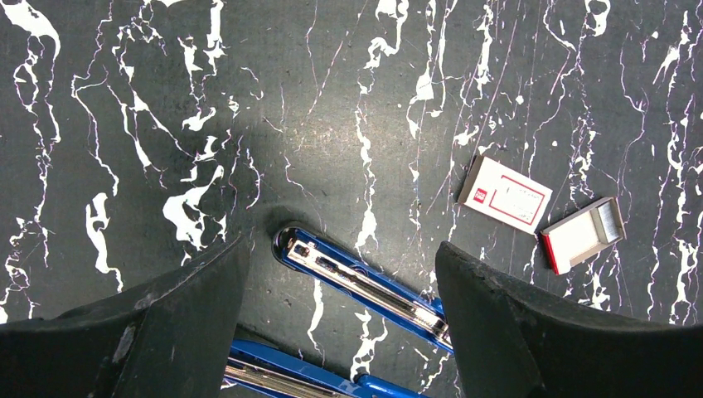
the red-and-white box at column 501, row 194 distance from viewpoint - 10.8 inches
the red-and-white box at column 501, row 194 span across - 1.5 inches
